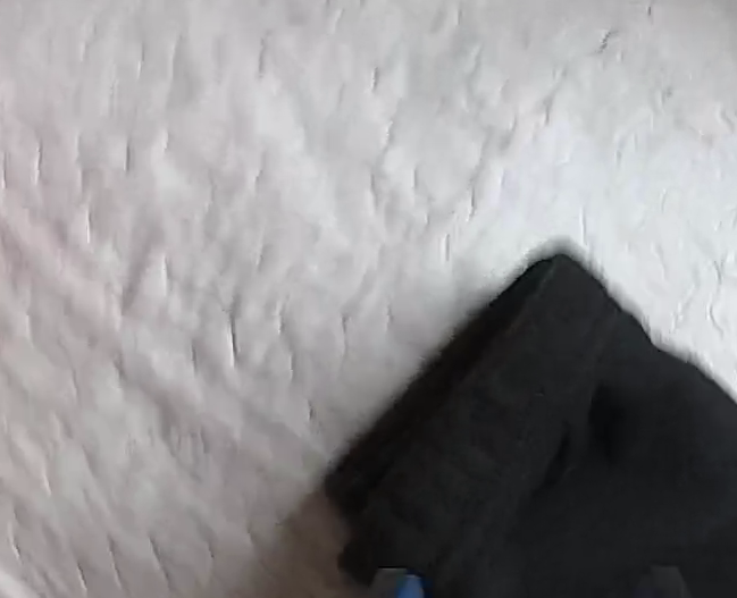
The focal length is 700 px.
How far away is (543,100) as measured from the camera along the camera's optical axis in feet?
0.884

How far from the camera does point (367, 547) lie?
17.6 cm

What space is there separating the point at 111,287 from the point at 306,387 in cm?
6.6

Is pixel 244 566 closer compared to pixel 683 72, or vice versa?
pixel 244 566

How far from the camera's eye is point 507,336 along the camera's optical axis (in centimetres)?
19.9

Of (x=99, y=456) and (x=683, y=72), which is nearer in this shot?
(x=99, y=456)

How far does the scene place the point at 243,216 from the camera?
212mm

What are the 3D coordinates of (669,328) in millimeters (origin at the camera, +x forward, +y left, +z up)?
(238, -108, -9)

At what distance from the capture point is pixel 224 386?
19.6cm

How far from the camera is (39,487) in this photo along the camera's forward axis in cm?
18.7

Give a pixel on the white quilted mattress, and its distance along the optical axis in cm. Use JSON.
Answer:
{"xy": [357, 140], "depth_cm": 23.4}

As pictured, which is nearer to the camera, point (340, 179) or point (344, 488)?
point (344, 488)

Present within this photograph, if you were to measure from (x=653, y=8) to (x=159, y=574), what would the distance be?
0.351 metres

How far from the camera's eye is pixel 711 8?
36.2 centimetres

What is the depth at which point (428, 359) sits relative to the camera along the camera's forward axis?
205 mm

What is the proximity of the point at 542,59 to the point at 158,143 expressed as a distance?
0.163m

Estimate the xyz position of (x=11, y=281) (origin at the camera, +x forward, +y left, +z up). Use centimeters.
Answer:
(19.6, 11.0, 0.9)

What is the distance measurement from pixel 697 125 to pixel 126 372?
0.874 ft

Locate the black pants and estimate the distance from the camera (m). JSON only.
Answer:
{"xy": [652, 525], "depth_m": 0.184}
